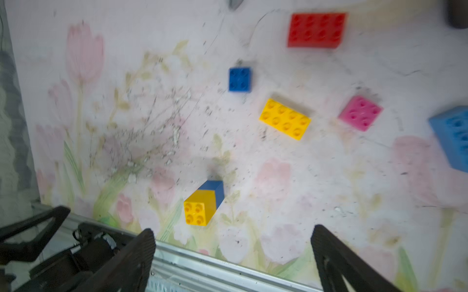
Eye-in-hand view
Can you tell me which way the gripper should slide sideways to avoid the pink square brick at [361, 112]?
left
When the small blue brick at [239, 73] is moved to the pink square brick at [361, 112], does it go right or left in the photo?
right
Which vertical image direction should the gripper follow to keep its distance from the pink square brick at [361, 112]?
down
